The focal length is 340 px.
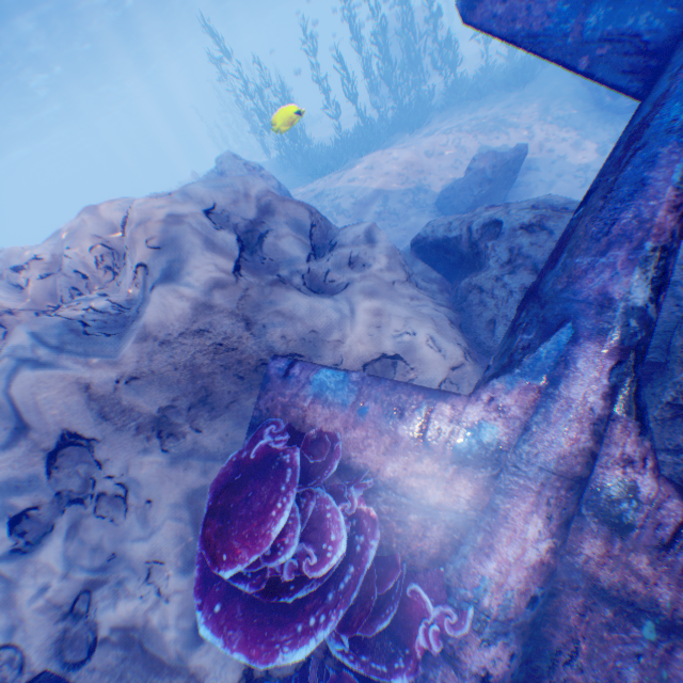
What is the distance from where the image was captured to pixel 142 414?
410 cm

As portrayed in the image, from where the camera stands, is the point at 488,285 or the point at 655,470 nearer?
the point at 655,470

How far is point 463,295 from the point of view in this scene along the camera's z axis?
5359 mm

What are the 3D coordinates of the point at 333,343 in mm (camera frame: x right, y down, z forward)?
(-105, 21, 4465)

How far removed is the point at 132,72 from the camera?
39.9 metres

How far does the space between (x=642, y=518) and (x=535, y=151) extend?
13.2 m

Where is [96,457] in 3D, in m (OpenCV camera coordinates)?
(-2.81, 1.33, 3.92)

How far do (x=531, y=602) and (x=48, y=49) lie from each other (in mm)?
36874

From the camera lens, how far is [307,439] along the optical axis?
3.17m

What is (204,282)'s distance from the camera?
4.20 meters

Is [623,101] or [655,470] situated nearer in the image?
[655,470]

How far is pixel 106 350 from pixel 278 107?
18.8m

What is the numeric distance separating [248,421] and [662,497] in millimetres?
4262

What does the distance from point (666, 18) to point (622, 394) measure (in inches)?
157

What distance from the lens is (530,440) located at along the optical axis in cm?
264

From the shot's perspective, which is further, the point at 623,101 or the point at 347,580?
the point at 623,101

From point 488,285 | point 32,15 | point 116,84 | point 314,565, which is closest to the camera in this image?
point 314,565

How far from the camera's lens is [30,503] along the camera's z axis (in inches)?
150

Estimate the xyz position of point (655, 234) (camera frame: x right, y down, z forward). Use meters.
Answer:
(2.39, -0.82, 2.60)

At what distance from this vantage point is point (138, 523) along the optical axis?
382 centimetres

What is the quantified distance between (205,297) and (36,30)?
29089mm

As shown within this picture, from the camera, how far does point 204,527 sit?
111 inches

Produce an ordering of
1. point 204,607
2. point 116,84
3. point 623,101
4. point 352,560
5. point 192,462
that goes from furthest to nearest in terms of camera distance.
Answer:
point 116,84
point 623,101
point 192,462
point 204,607
point 352,560
